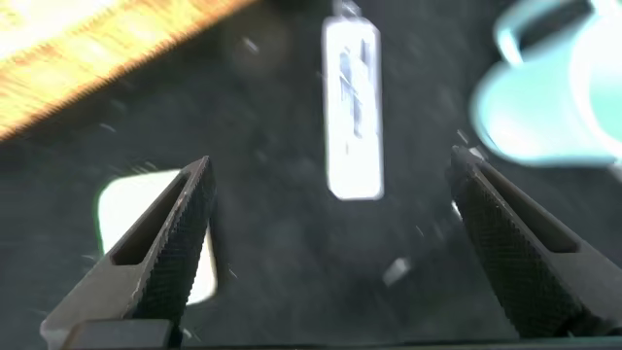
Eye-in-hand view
[request] how far away is the point at (283, 17) from the point at (185, 158)
(Unit: centimetres) Number only.
[reply] 12.5
[request] depth from camera for the point at (597, 29)
(Unit: centimetres) Number only.
[reply] 16.0
[request] Please tell me the depth of the point at (283, 17) as seen from the camera. (Unit: centimetres) Number only.
[reply] 23.1
[request] In this picture, how far from the camera is the point at (411, 310) in centimetres? Number only.
[reply] 24.0
[request] Which has more distance from the camera: the point at (431, 312) or the point at (530, 220)?
[reply] point at (431, 312)
